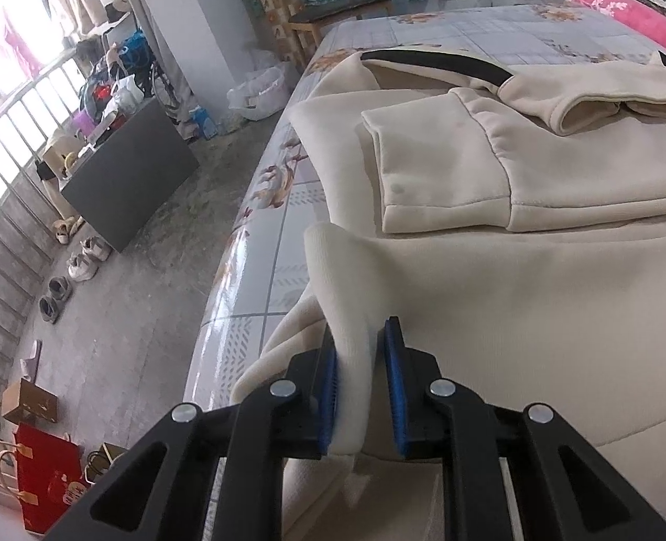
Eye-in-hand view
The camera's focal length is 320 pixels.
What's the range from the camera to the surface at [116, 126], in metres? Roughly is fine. Around 0.97 m
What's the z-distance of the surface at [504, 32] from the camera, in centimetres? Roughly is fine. Around 31 cm
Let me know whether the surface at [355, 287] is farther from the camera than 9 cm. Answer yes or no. Yes
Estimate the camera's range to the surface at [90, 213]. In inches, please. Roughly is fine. Around 39 in
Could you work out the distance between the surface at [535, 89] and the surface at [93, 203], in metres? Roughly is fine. Around 1.36 m
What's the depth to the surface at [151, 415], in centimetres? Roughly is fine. Around 71 cm
